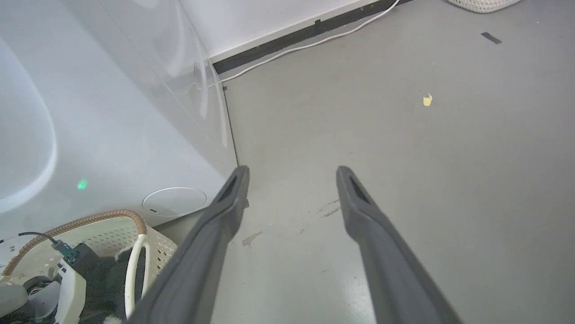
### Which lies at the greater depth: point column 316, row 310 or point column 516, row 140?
point column 516, row 140

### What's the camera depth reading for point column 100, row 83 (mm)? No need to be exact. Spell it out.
two hundred twenty-five millimetres

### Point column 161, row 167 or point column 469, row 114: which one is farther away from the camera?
point column 469, row 114

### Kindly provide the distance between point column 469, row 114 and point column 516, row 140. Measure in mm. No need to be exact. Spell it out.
one hundred five millimetres

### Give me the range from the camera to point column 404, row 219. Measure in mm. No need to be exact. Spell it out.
four hundred twelve millimetres

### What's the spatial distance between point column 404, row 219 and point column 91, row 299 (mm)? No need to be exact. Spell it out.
five hundred sixty-two millimetres

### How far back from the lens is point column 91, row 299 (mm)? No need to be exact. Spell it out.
three hundred forty-five millimetres

